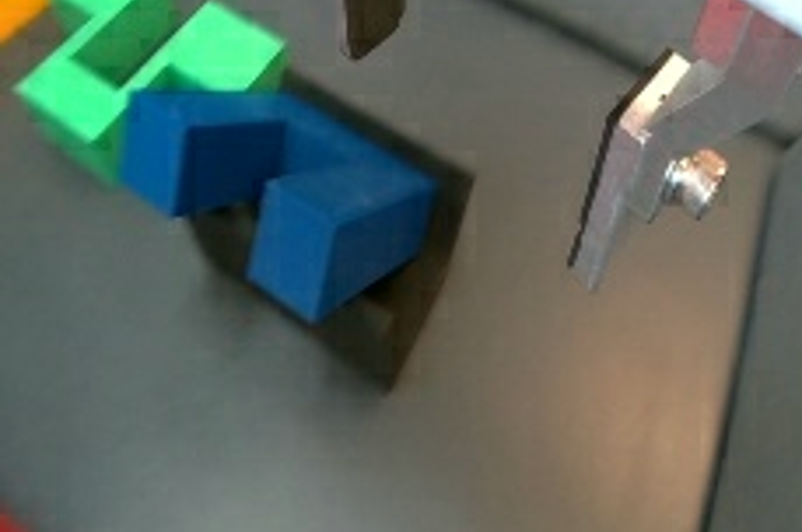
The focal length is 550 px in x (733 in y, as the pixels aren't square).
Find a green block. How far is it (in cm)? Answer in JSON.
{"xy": [117, 12], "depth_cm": 33.3}
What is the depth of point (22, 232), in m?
0.296
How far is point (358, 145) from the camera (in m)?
0.281
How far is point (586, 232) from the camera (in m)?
0.132
